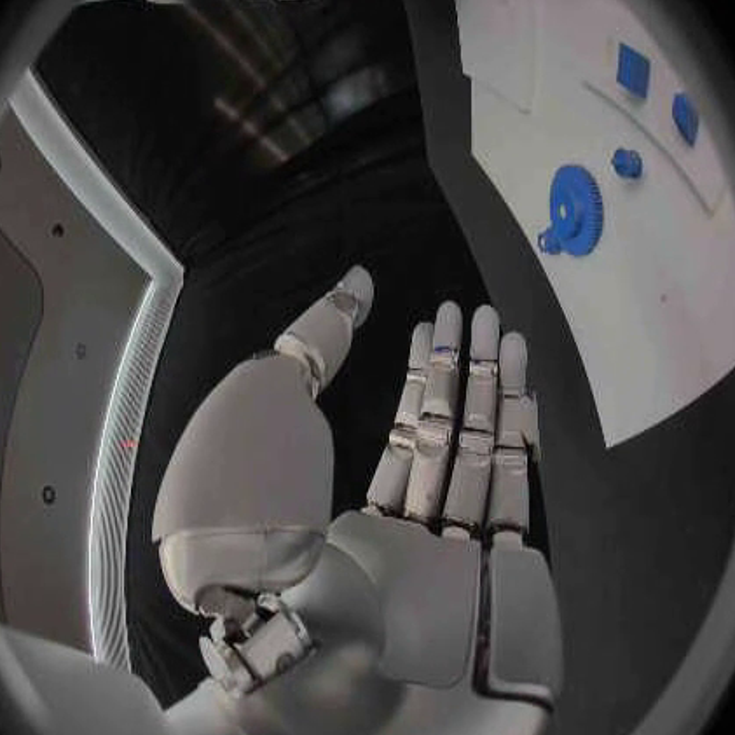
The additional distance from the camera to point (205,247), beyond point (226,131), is 56.2 cm.
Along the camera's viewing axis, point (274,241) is 106.0 cm out.
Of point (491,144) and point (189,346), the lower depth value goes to point (491,144).
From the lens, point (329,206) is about 101.5 cm away.
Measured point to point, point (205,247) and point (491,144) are 178.9 cm apart.
